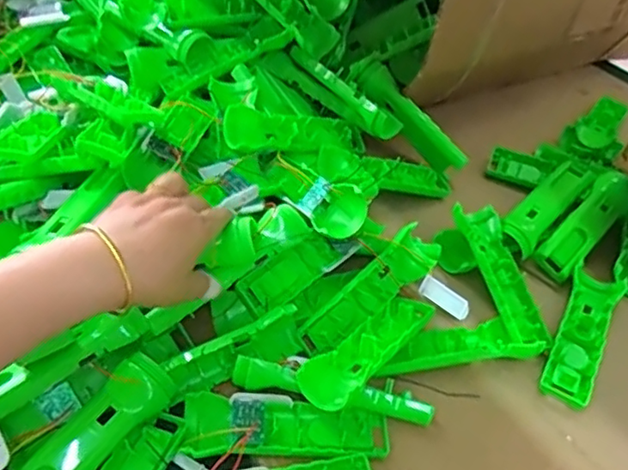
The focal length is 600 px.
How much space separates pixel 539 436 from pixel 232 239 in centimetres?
31.5

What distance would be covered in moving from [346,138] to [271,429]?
0.347m

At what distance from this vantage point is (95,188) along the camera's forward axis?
1.819 feet

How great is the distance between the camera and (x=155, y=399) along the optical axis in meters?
0.474

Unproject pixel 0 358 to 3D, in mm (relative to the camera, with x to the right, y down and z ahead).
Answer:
(-194, 76, 373)

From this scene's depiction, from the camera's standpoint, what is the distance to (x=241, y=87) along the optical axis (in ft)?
2.228

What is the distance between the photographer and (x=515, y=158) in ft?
2.494

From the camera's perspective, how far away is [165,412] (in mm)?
483

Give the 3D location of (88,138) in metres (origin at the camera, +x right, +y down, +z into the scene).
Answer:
(-0.191, -0.082, 0.510)

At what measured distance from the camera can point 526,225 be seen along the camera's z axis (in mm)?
659

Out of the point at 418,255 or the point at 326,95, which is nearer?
the point at 418,255

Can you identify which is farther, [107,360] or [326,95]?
[326,95]

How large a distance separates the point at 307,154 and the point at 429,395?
289 mm

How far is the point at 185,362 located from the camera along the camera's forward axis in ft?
1.578

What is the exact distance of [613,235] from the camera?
0.687m

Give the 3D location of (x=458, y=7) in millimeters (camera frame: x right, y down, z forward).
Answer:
(153, -243, 640)

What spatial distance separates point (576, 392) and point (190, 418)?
341 mm

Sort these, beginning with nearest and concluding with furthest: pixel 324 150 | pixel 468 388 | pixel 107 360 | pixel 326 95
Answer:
pixel 107 360 < pixel 468 388 < pixel 324 150 < pixel 326 95

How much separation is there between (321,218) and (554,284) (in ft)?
0.891

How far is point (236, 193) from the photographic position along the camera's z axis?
1.883ft

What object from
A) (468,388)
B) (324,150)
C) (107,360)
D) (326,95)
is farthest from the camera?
(326,95)

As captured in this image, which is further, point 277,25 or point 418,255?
point 277,25

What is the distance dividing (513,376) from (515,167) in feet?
0.978
